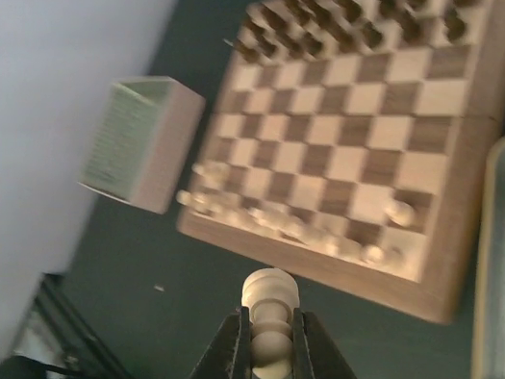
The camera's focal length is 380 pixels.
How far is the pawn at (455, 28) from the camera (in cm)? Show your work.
Actual span: about 2.4 cm
Edges: (452, 7), (458, 40)
Apparent span = sqrt((458 - 452)^2 + (40 - 7)^2) = 34 px
Depth = focal length * actual span / apparent span = 380 * 2.4 / 34 = 26.8 cm
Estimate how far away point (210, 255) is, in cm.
42.0
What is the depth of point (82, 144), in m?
0.67
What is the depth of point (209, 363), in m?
0.07
